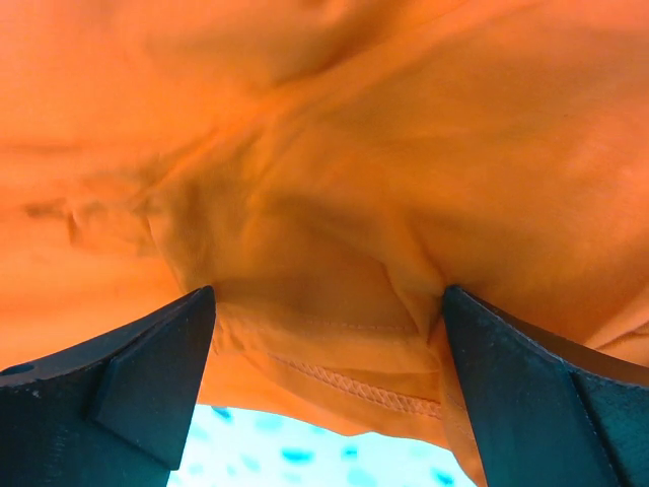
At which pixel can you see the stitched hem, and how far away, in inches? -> (x=345, y=380), 6.2 inches
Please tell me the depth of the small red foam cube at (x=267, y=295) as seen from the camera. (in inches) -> Can't see any small red foam cube
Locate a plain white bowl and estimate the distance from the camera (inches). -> No plain white bowl in this image
